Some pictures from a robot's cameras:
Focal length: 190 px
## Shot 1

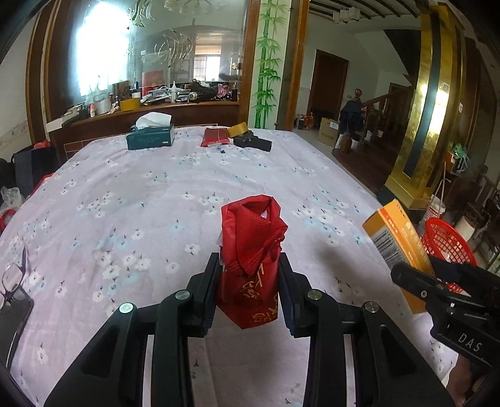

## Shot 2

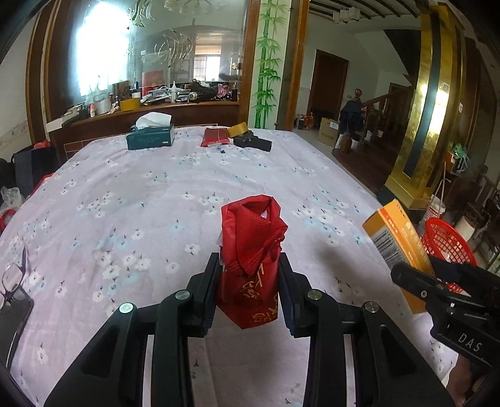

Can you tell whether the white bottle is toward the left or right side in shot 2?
left
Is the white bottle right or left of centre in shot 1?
left
